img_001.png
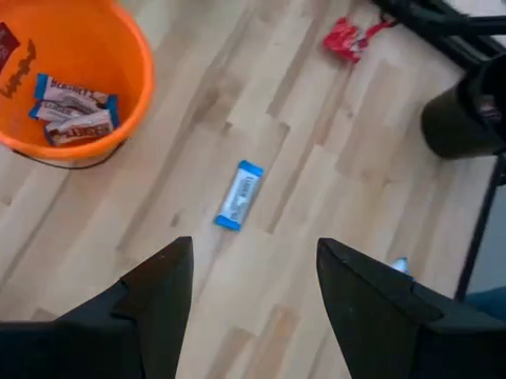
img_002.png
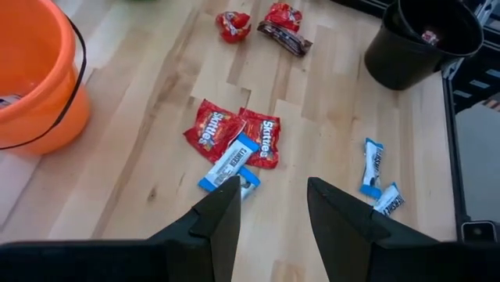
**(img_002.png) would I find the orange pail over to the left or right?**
left

